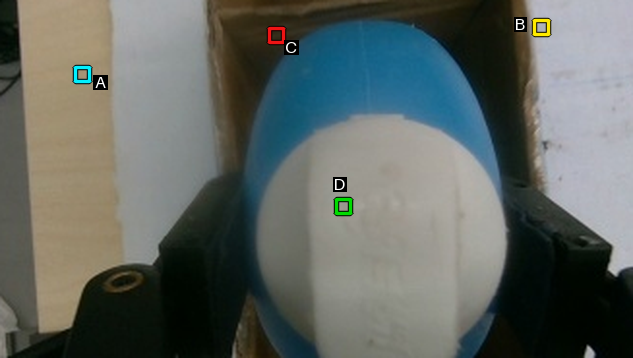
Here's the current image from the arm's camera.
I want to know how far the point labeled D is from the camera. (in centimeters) 6.5 cm.
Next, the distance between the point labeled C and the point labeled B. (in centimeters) 22.8 cm.
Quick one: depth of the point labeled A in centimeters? 33.5 cm.
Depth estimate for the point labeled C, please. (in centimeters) 14.9 cm.
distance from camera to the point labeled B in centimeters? 29.0 cm.
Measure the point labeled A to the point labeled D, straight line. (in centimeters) 34.1 cm.
